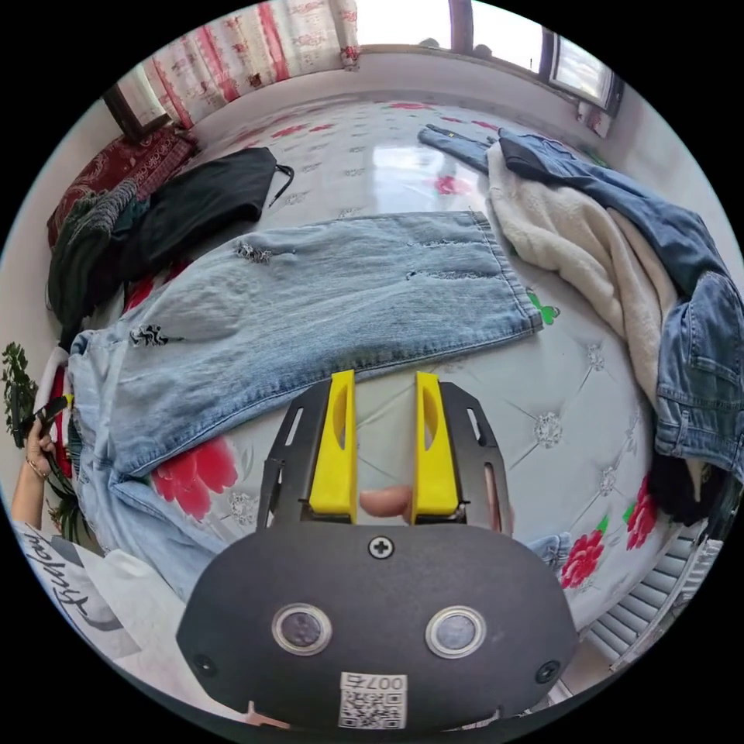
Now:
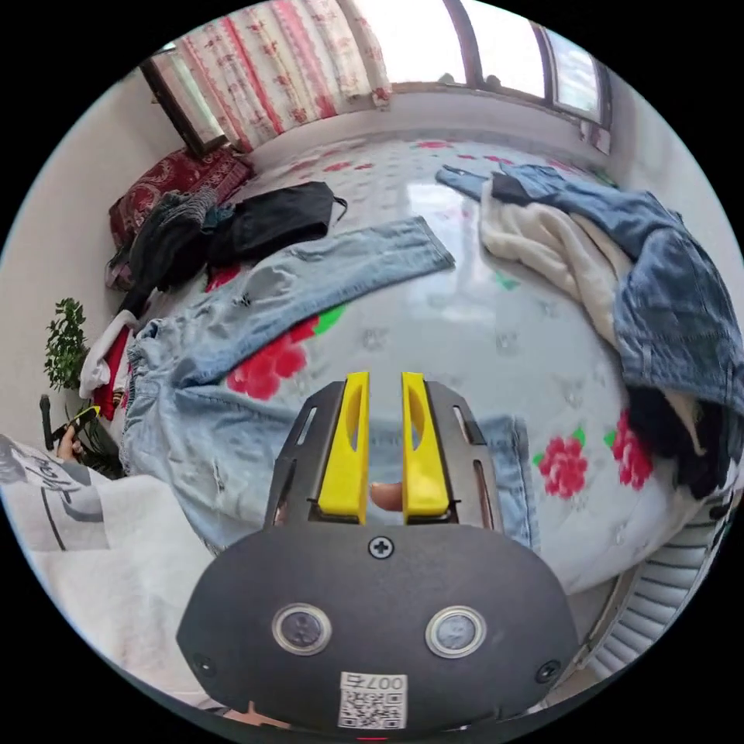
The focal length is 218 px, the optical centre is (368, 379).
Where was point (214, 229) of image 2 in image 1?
[128, 231]
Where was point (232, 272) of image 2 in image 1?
[146, 287]
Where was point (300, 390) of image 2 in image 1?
[237, 513]
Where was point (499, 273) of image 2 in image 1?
[532, 291]
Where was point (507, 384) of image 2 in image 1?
[540, 493]
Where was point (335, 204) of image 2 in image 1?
[276, 175]
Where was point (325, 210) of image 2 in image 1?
[259, 184]
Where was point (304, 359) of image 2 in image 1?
[231, 462]
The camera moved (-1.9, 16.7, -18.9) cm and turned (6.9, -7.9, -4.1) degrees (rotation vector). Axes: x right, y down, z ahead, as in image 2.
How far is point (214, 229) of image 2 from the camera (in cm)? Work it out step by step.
Same point in image 1: (128, 231)
Lens distortion: too large to triangulate
Estimated depth ≈ 65.9 cm
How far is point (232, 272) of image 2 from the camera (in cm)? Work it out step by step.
Same point in image 1: (146, 287)
Lens distortion: too large to triangulate
Estimated depth ≈ 66.9 cm
